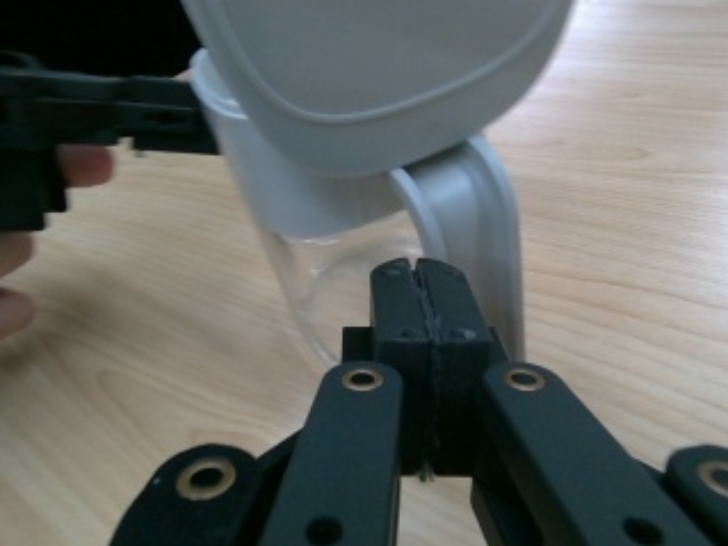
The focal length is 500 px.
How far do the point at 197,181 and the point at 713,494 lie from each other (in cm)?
31.0

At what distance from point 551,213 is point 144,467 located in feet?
0.631

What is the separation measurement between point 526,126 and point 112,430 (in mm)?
254

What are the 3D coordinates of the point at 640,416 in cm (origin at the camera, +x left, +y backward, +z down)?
(-8.3, -14.7, 4.3)

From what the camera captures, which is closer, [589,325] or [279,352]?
[589,325]

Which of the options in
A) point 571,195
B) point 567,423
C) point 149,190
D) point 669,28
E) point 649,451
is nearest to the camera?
point 567,423

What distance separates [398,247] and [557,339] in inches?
3.28

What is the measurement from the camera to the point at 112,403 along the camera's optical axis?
0.634ft

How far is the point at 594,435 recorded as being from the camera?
60 mm

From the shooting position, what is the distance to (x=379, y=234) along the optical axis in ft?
0.779

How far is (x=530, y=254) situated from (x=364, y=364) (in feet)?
0.492

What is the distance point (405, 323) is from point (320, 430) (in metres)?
0.028

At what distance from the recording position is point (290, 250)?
0.784ft

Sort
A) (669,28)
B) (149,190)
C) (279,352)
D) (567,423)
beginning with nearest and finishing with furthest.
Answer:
(567,423), (279,352), (149,190), (669,28)

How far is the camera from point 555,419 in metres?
0.063

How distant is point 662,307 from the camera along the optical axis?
174mm

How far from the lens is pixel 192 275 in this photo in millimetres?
244

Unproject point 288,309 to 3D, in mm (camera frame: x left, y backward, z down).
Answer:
(32, -212, 16)

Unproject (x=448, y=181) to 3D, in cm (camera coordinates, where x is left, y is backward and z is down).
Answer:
(-2.2, -12.8, -2.4)

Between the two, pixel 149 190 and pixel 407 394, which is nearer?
pixel 407 394

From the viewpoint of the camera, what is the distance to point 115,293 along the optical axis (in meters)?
0.245

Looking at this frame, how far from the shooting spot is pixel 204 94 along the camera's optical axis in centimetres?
15.3

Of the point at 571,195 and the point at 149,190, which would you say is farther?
the point at 149,190
